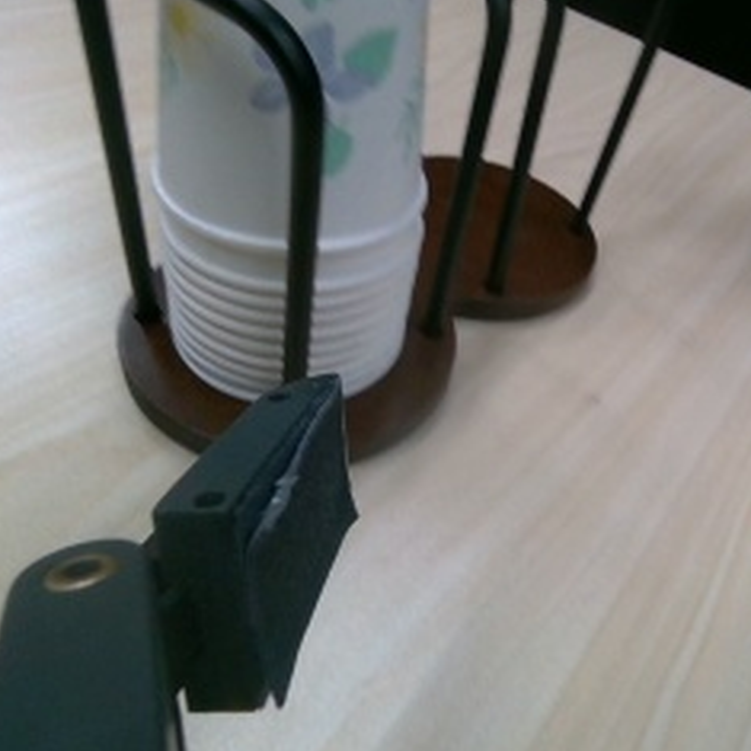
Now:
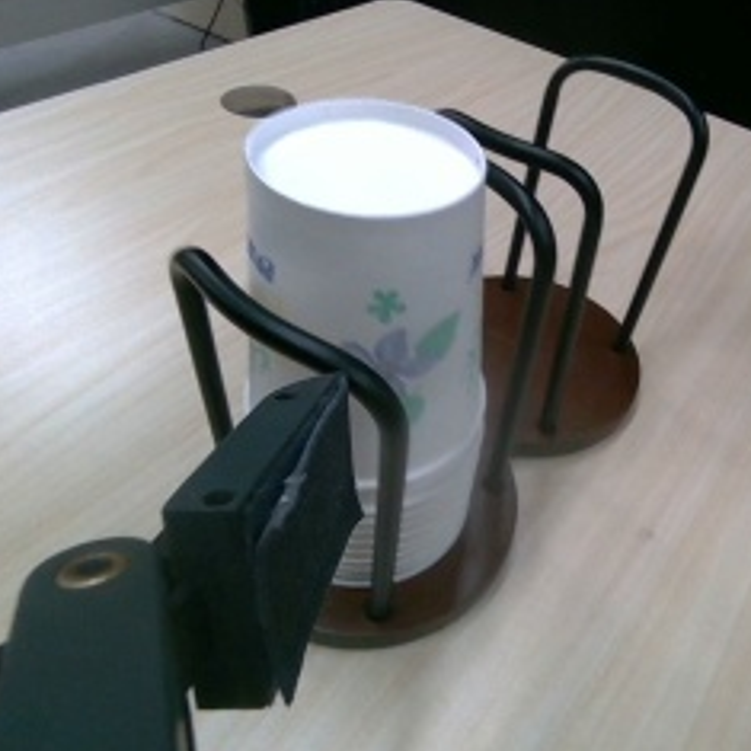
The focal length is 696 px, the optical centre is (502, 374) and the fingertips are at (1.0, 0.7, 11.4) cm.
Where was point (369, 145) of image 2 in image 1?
out of view
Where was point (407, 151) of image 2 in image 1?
out of view
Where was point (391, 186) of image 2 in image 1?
out of view
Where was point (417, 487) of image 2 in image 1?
[334, 265]
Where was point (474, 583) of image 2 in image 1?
[400, 416]
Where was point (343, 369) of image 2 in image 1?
[265, 24]
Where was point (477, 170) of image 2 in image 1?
out of view
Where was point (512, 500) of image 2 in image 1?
[451, 346]
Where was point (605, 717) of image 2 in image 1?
[535, 560]
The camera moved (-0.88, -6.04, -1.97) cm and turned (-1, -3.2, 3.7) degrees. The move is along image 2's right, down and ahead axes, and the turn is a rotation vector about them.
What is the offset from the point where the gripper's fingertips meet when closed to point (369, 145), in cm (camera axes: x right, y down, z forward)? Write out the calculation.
Same point in image 1: out of view, so can't triangulate
Depth ≈ 16.1 cm
Right of the camera = (x − centre x) × depth / focal length = (369 − 502) × 16.1 / 696 = -3.1 cm
Down from the camera = (y − centre y) × depth / focal length = (145 − 374) × 16.1 / 696 = -5.3 cm
From the fingertips = (right, down, depth) − fingertips = (-3.1, -5.3, 16.1) − (1.0, 0.7, 11.4) = (-4.1, -6.0, 4.7) cm
Would closing now pinch that exact spot? no
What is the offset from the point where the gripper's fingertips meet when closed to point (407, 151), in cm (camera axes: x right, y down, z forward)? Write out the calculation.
Same point in image 1: out of view, so can't triangulate
Depth ≈ 16.2 cm
Right of the camera = (x − centre x) × depth / focal length = (407 − 502) × 16.2 / 696 = -2.2 cm
Down from the camera = (y − centre y) × depth / focal length = (151 − 374) × 16.2 / 696 = -5.2 cm
From the fingertips = (right, down, depth) − fingertips = (-2.2, -5.2, 16.2) − (1.0, 0.7, 11.4) = (-3.2, -5.9, 4.8) cm
Would closing now pinch that exact spot? no
